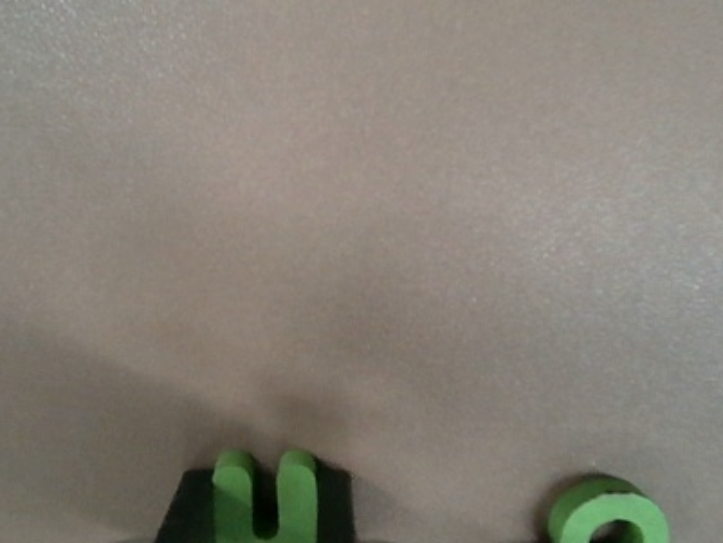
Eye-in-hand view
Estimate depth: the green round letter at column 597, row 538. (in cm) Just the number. 16.2
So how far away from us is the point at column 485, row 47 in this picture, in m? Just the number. 0.142
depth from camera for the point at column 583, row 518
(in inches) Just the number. 6.0
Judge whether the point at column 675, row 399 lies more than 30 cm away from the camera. No
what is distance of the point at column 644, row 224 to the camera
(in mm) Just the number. 151
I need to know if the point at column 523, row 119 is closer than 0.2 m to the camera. Yes
